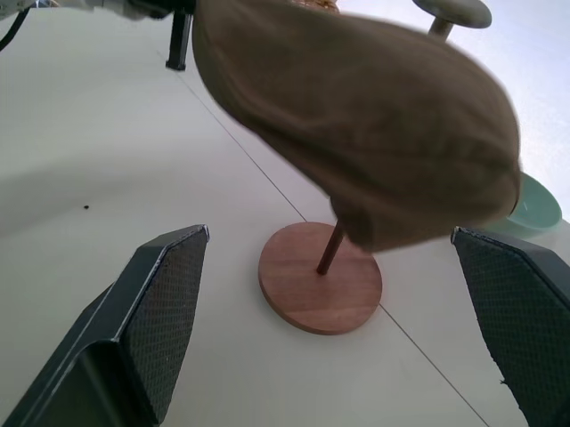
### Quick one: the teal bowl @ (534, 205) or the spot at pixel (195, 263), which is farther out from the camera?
The teal bowl @ (534, 205).

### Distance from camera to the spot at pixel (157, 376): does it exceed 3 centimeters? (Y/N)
Y.

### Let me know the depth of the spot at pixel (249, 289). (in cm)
36.2 centimeters.

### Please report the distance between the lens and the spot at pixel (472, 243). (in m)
0.094 meters.

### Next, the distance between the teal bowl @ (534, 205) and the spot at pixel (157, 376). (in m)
0.575 meters.

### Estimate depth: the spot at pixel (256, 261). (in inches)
15.2 inches.

